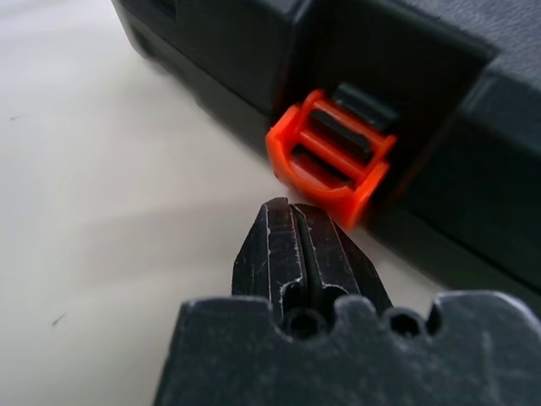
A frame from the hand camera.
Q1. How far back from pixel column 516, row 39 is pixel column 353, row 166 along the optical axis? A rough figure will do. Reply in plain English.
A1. Along the viewing axis, pixel column 353, row 166 lies beyond pixel column 516, row 39 by 21 millimeters.

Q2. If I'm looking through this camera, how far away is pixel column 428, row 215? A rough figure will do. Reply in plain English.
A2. In this image, the depth of pixel column 428, row 215 is roughly 76 millimeters.

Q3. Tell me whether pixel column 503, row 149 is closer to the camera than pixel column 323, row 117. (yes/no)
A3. Yes

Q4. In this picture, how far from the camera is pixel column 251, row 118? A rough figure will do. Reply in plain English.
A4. The depth of pixel column 251, row 118 is 102 millimeters.

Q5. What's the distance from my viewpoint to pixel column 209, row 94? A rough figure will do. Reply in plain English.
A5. Judging by eye, pixel column 209, row 94 is 111 millimeters from the camera.

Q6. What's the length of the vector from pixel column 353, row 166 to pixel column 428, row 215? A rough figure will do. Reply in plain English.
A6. The estimated distance from pixel column 428, row 215 to pixel column 353, row 166 is 21 millimeters.

